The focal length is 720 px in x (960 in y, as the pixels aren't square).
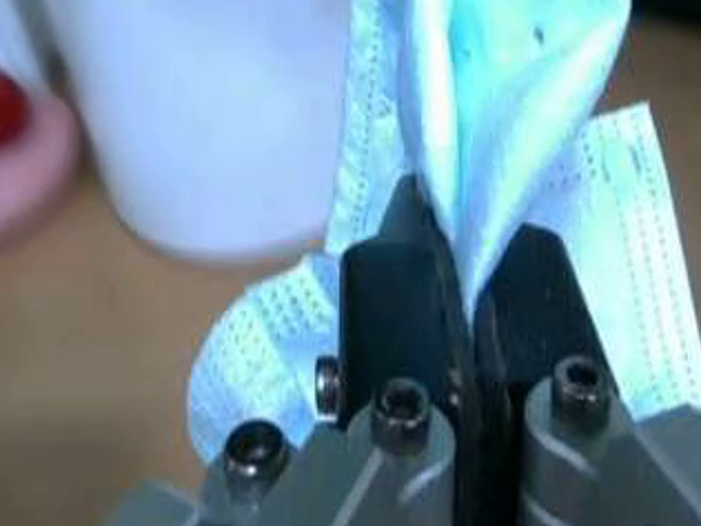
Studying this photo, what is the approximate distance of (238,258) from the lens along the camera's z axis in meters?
0.71

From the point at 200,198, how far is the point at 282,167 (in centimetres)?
8.2

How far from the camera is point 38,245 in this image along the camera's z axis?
0.75 meters

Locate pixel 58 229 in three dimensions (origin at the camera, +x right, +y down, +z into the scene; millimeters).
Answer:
(-313, -28, 761)

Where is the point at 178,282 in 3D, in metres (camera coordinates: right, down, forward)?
(-0.169, 0.014, 0.699)

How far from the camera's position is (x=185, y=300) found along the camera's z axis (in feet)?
2.25

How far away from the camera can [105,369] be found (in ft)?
2.10

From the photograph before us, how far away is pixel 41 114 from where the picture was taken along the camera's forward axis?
85.9cm

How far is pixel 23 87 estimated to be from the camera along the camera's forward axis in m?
0.86

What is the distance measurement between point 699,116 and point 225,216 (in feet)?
1.71

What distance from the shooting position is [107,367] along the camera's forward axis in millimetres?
644

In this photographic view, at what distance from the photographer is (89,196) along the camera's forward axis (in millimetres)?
790

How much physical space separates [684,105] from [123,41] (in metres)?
0.60

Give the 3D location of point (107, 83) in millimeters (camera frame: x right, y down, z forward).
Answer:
(-222, -124, 642)

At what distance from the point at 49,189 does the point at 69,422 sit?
25.4 cm

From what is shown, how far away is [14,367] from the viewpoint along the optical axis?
655 mm

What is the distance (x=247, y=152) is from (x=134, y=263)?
0.16m

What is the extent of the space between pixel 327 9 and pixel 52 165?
1.225 ft
